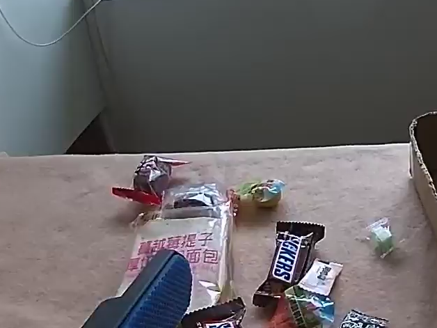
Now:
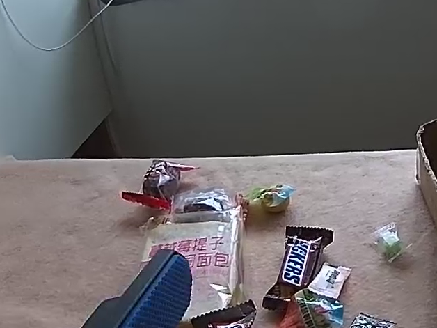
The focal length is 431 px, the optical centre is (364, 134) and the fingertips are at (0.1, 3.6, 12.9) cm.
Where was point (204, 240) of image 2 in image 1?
[194, 236]
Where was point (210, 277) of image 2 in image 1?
[200, 274]
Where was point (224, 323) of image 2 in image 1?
[213, 321]
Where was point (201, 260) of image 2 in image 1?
[190, 256]
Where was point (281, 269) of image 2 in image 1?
[271, 265]
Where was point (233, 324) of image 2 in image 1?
[222, 321]
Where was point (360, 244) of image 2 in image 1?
[351, 240]
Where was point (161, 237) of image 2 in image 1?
[151, 233]
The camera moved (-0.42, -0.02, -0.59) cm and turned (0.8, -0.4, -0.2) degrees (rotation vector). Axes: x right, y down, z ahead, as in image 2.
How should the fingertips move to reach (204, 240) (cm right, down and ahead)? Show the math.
Same point in image 1: (194, 236)
Lens distortion: too large to triangulate
Depth ~ 29.2 cm
Right of the camera ~ -11.6 cm
Down from the camera ~ 7.7 cm
Offset = (right, down, depth) - fingertips = (-11.6, 7.7, 29.2) - (0.1, 3.6, 12.9) = (-11.7, 4.1, 16.3) cm
Would the fingertips close on that exact spot? no
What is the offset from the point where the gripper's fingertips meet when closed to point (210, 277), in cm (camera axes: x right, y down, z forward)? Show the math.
Same point in image 1: (200, 274)
Lens distortion: too large to triangulate
Depth ~ 26.8 cm
Right of the camera ~ -10.4 cm
Down from the camera ~ 9.7 cm
Offset = (right, down, depth) - fingertips = (-10.4, 9.7, 26.8) - (0.1, 3.6, 12.9) = (-10.5, 6.1, 13.9) cm
Would the fingertips close on that exact spot? no
